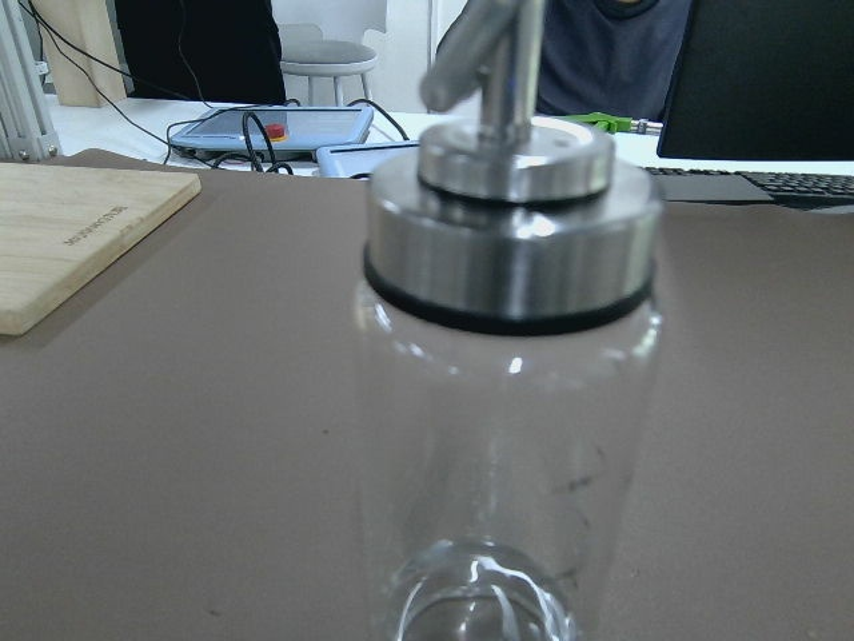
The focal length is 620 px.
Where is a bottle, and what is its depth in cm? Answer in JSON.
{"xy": [478, 544], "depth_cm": 24.0}
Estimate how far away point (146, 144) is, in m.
1.019
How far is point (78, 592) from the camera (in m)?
0.219
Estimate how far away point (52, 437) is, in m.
0.285
